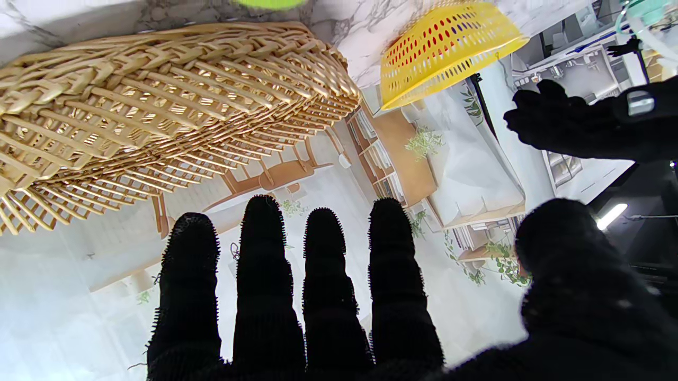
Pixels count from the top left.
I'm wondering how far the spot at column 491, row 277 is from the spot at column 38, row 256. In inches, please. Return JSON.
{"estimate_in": 52.3}
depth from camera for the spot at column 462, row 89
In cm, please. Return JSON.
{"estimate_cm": 118.3}
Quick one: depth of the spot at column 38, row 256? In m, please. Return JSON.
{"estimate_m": 0.498}
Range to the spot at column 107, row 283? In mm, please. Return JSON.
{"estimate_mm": 536}
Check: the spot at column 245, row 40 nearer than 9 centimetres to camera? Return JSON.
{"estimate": false}
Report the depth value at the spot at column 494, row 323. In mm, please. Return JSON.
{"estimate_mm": 1098}
